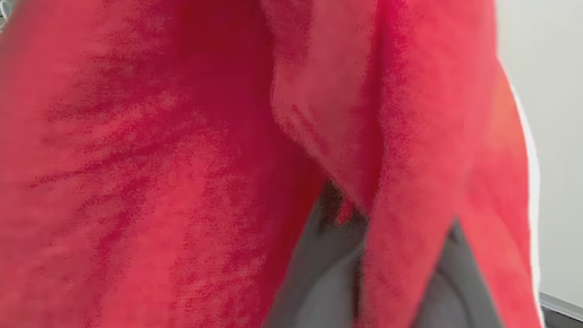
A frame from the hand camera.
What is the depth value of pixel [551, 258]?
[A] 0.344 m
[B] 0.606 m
[B] 0.606 m
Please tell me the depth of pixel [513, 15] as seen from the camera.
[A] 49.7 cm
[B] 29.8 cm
[A] 49.7 cm
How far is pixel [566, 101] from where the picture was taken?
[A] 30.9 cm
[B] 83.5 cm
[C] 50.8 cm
[C] 50.8 cm
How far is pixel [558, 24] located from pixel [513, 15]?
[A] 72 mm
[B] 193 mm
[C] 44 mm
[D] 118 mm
[C] 44 mm
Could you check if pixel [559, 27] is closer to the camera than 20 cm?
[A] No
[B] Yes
[A] No
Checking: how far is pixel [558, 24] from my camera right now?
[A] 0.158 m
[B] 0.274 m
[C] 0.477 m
[C] 0.477 m
